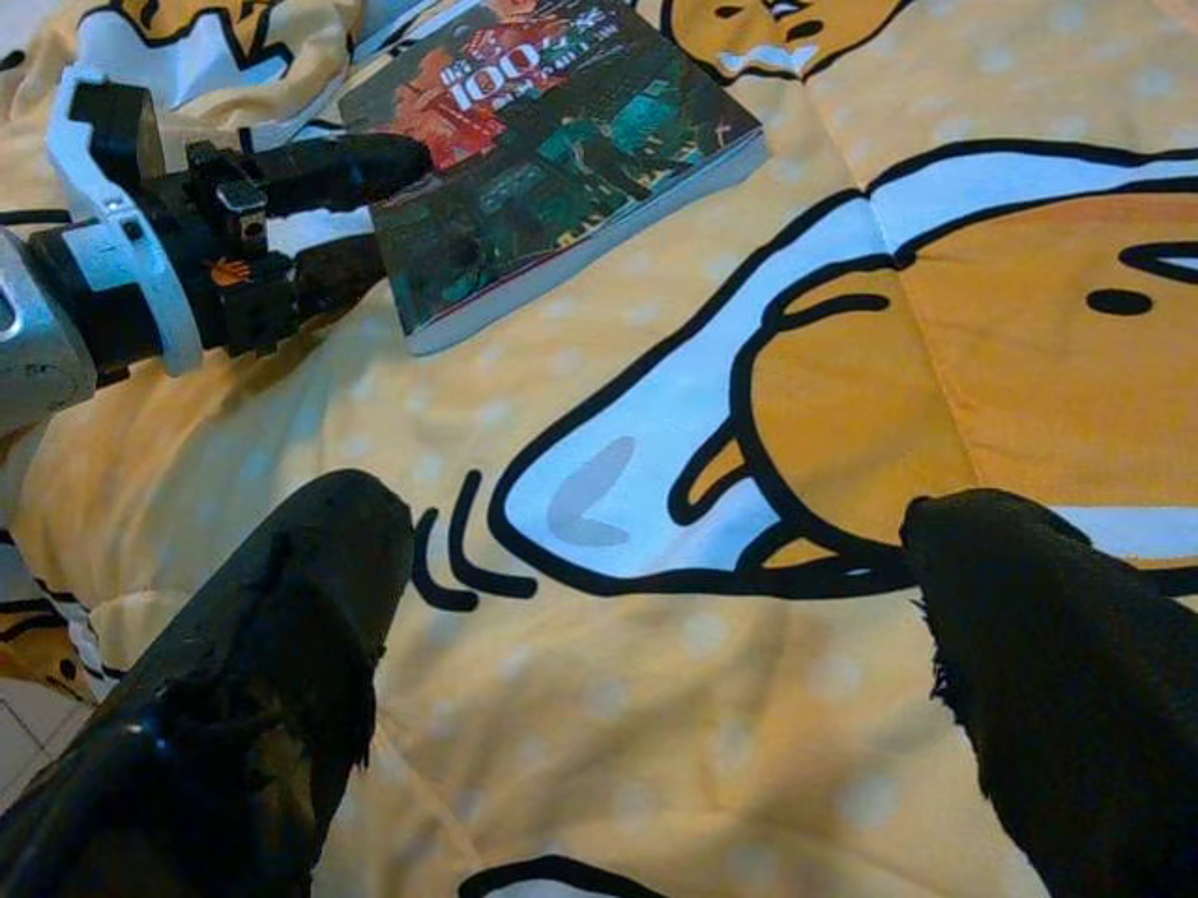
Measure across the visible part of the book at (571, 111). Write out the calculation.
Actual span ~ 13.9 cm
Endpoints: (375, 225), (678, 50)
Span in the image = sqrt((678 - 375)**2 + (225 - 50)**2) = 350 px
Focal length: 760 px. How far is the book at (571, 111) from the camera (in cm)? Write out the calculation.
Distance from the camera = focal length * actual span / span in the image = 760 * 13.9 / 350 = 30.2 cm
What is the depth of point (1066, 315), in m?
0.184
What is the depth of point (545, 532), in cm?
20.8
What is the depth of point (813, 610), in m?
0.170
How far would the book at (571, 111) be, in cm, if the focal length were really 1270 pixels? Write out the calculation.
Distance from the camera = focal length * actual span / span in the image = 1270 * 13.9 / 350 = 50.4 cm
